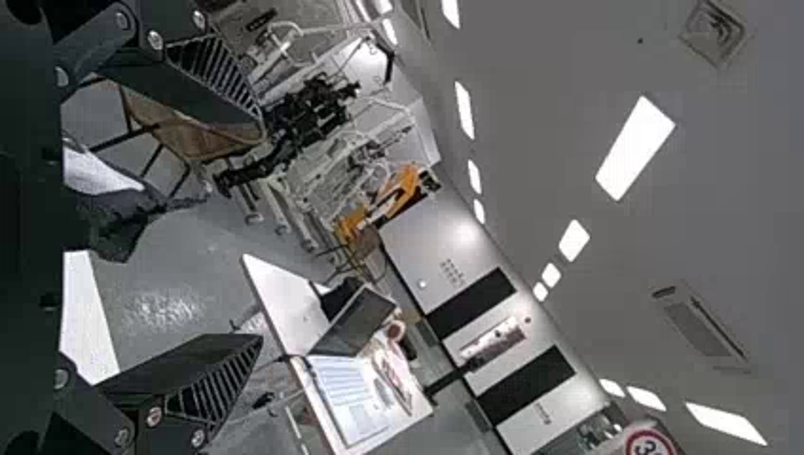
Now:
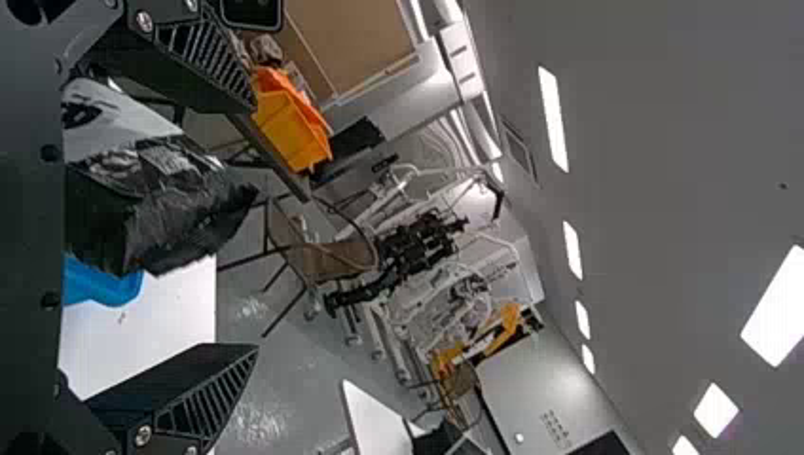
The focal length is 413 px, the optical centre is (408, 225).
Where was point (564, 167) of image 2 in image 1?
[455, 23]
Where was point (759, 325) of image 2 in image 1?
[609, 167]
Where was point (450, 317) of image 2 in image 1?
[350, 185]
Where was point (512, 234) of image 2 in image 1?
[406, 97]
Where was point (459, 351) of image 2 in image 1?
[363, 216]
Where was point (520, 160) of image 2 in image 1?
[411, 14]
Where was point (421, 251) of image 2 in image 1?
[313, 120]
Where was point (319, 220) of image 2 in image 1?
hidden
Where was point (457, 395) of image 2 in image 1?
[363, 255]
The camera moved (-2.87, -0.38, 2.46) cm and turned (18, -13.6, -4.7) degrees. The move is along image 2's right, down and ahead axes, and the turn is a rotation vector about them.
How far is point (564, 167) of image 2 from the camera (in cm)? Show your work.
Match in image 1: (455, 23)
Lens distortion: small
Without the rotation = (455, 23) rotated by (-18, 13.6, 4.7) degrees = (561, 168)
Shift in x = 561 - 564 = -3 px, too small to triangulate
Depth ≈ 467.3 cm
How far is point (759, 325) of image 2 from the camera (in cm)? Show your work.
Match in image 1: (609, 167)
Lens distortion: small
Without the rotation = (609, 167) rotated by (-18, 13.6, 4.7) degrees = (753, 324)
Shift in x = 753 - 759 = -6 px, too small to triangulate
Depth ≈ 272.3 cm
